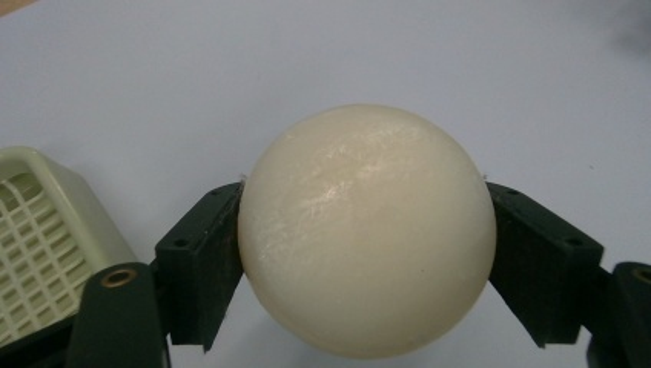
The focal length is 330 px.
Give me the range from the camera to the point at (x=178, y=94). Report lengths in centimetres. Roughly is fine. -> 23
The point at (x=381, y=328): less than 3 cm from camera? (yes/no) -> No
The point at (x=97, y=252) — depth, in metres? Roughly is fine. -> 0.15
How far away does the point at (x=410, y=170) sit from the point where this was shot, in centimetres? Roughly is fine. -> 7
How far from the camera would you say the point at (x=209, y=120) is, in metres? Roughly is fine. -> 0.22
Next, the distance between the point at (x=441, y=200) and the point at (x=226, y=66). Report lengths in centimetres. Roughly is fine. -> 21
